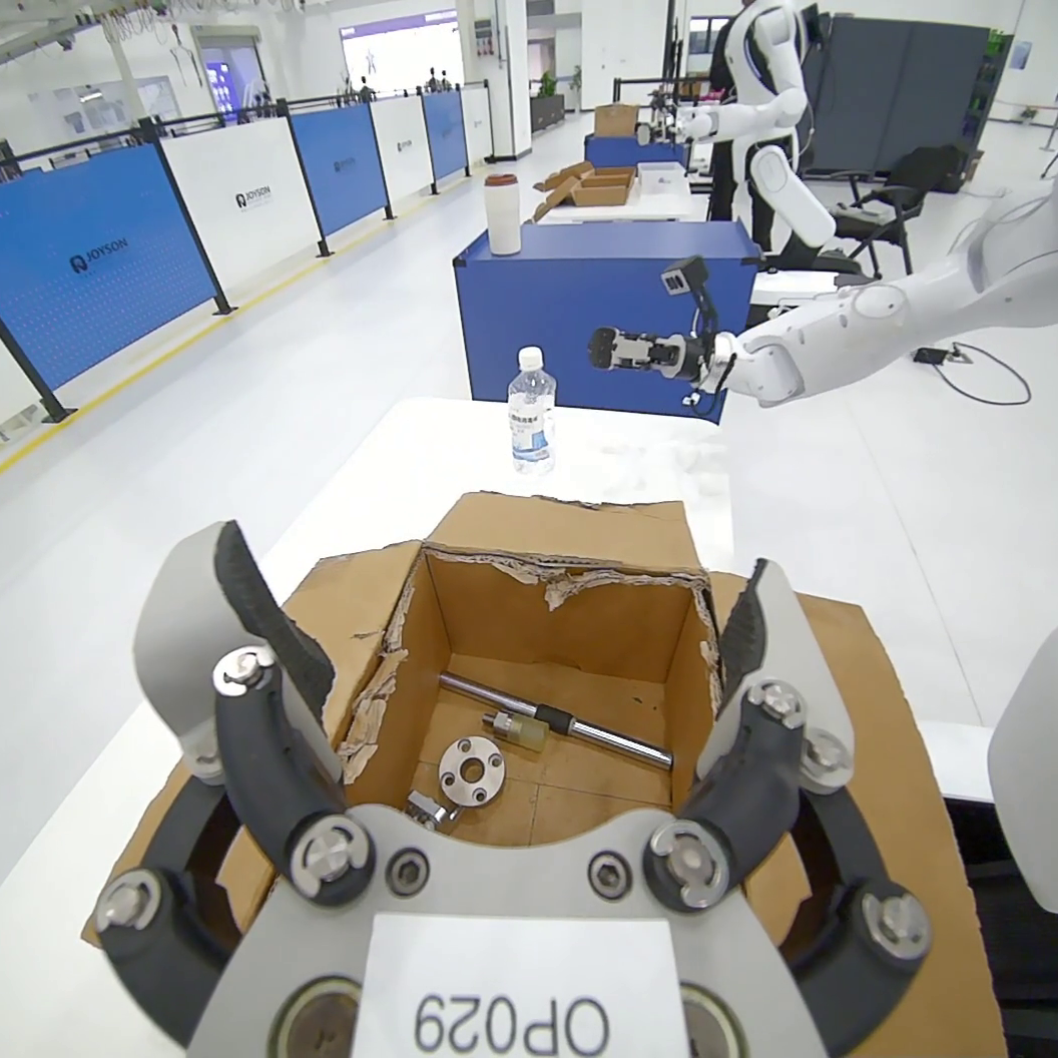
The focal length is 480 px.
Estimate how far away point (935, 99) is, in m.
4.053
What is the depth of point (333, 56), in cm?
514.5
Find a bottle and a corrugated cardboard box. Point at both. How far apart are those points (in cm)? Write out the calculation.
Bottle: pixel (533, 395), depth ≈ 64.6 cm
Corrugated cardboard box: pixel (590, 611), depth ≈ 40.7 cm
Gap across the image ≈ 25.7 cm
Depth gap = 64.6 - 40.7 = 23.9 cm
Distance = √(gap across the image² + depth gap²) = √(25.7² + 23.9²) = 35.1 cm
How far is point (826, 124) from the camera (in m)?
4.427
